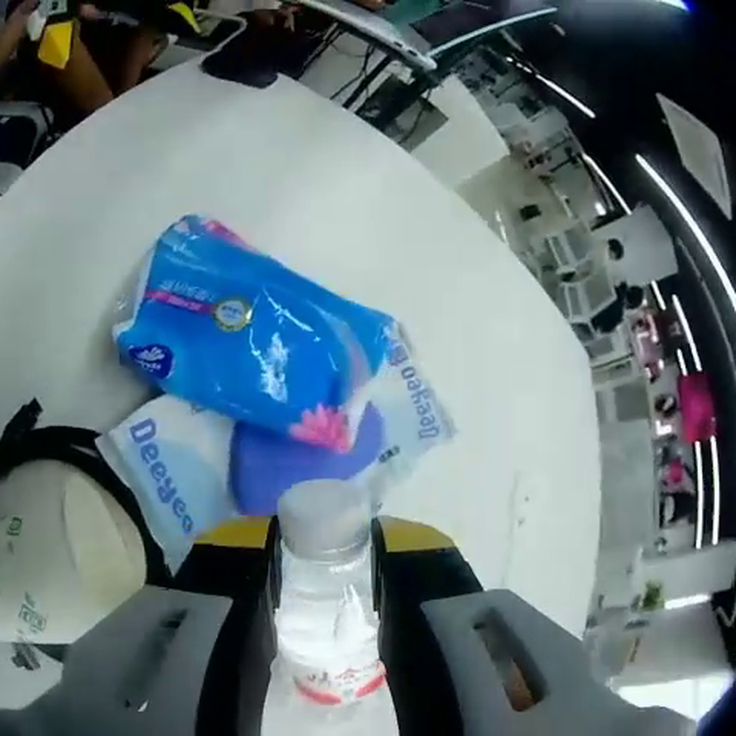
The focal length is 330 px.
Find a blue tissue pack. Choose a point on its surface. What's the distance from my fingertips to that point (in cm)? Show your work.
Where the fingertips would meet: pixel (351, 506), depth ≈ 12.8 cm
Blue tissue pack: pixel (235, 333), depth ≈ 14.4 cm
Forward = object depth - fingertip depth = 14.4 - 12.8 = 1.6 cm
Right of the fingertips ≈ -5.2 cm
Down from the fingertips ≈ -7.3 cm
Distance = sqrt(forward^2 + right^2 + down^2) = sqrt(1.6^2 + (-5.2)^2 + (-7.3)^2) = 9.1 cm
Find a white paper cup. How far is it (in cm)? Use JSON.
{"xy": [82, 532], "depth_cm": 11.9}
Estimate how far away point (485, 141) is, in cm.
133.0
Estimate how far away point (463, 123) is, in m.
1.28
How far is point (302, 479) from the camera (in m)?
0.18
